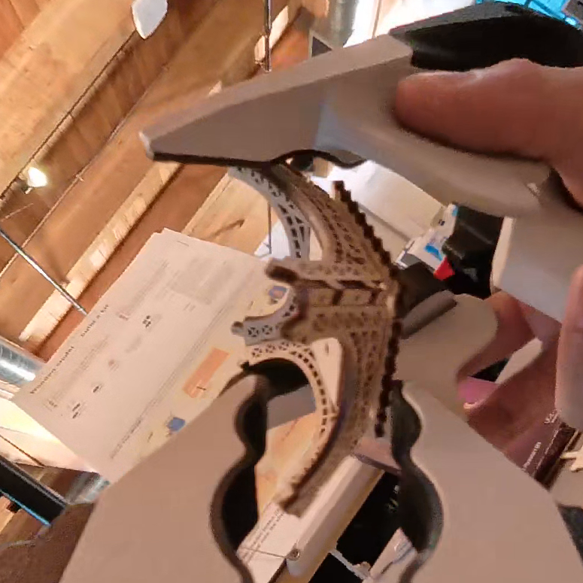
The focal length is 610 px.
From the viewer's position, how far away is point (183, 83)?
5.112 m

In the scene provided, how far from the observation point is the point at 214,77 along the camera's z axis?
5222mm

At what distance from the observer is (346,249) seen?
0.135 m

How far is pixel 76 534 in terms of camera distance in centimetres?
8.5

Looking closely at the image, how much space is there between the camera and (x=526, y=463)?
1.261 ft

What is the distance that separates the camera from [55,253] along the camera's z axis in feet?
15.770
